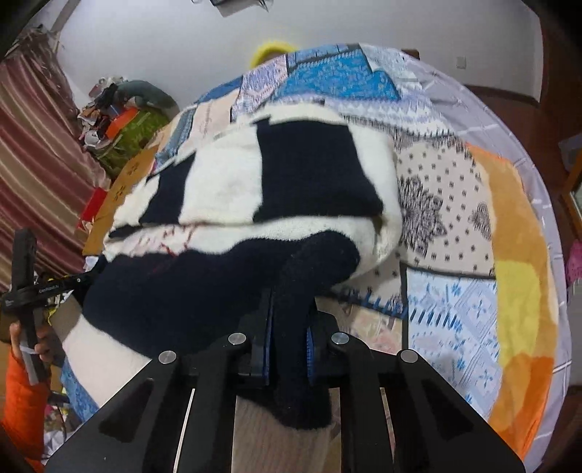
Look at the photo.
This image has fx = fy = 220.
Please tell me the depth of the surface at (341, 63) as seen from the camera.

Close to 428 millimetres.

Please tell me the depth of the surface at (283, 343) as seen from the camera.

Close to 83 millimetres.

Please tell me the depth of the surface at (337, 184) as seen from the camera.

Close to 173 millimetres.

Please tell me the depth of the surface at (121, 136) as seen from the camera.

Close to 1154 millimetres.

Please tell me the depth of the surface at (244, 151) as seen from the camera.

Close to 234 millimetres.

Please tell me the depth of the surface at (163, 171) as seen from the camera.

Close to 335 millimetres.

